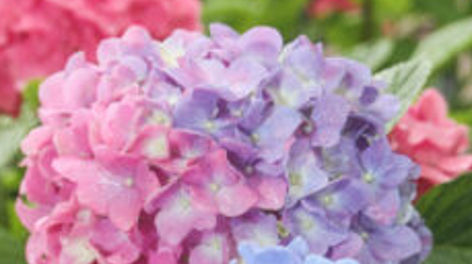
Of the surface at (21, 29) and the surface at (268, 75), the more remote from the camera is the surface at (21, 29).
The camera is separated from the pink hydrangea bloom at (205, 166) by 97.3 centimetres.
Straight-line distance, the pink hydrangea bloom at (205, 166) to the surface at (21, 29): 50.7 centimetres.
